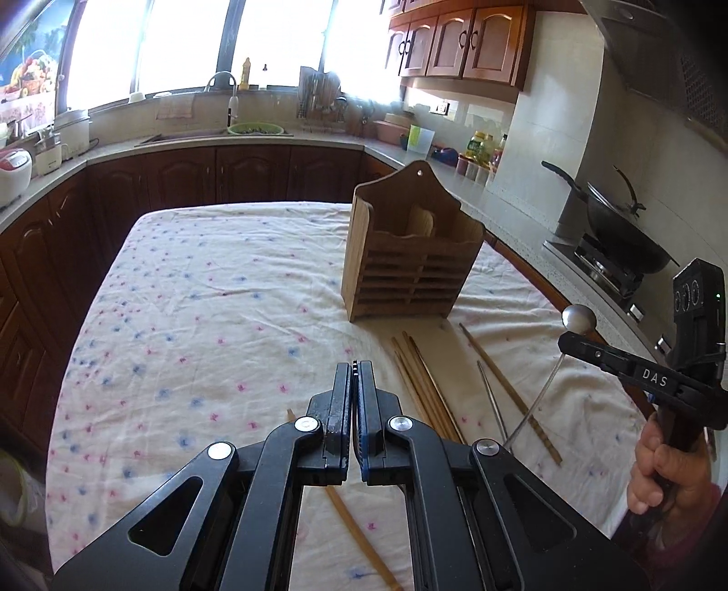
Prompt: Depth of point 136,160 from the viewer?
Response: Maybe 88.1 centimetres.

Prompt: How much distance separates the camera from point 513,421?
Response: Approximately 24.7 centimetres.

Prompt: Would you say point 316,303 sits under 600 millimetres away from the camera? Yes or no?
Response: Yes.

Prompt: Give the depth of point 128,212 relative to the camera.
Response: Maybe 100.8 centimetres.

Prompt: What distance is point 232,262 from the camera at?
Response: The camera is 38.0 centimetres from point 232,262.

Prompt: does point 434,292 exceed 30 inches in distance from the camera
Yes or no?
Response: No.

